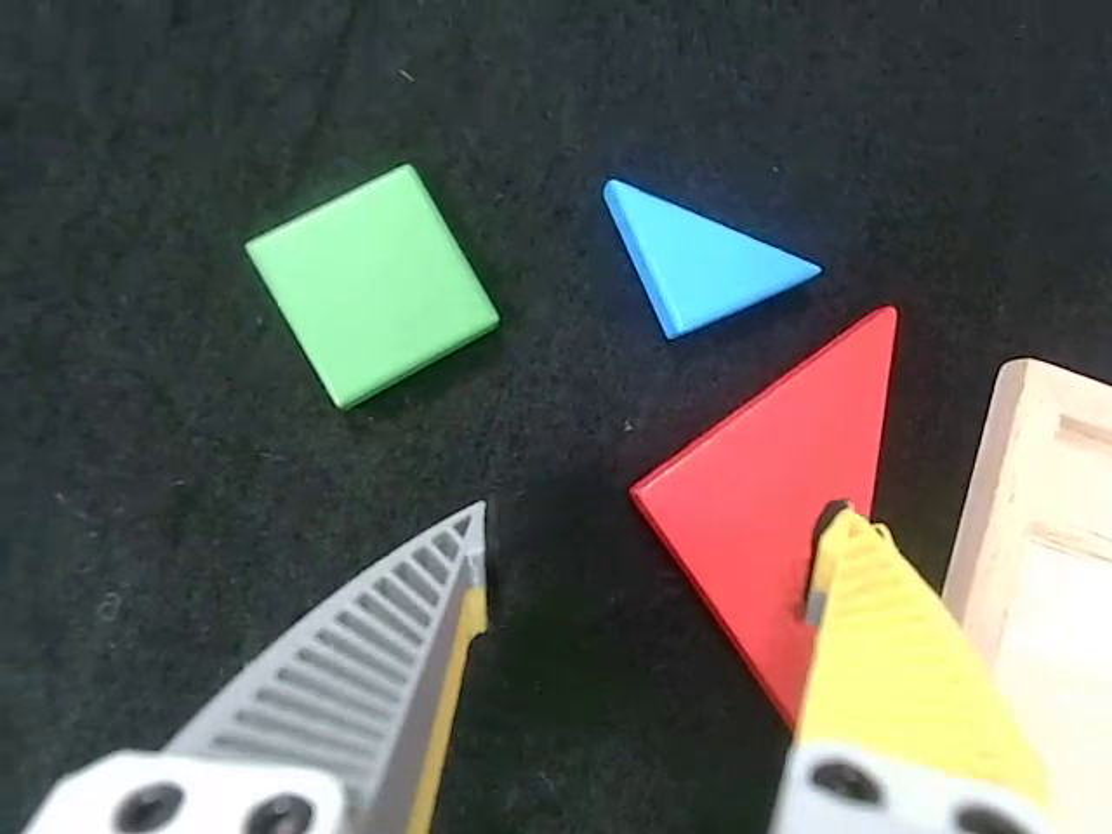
To get the blue triangle at x=709, y=264 onto the red triangle at x=772, y=504, is the required image direction down or up?
[A] up
[B] down
Answer:
B
Is the green square more than 2.3 centimetres wide?
[A] No
[B] Yes
Answer:
B
Moving the green square horizontally to reach the red triangle at x=772, y=504: right or left?
[A] right
[B] left
Answer:
A
in the image, relative to the blue triangle at x=709, y=264, is the green square left or right?
[A] left
[B] right
Answer:
A
With the red triangle at x=772, y=504 as the fixed target, is the green square moved down or up in the image?
[A] down
[B] up
Answer:
A
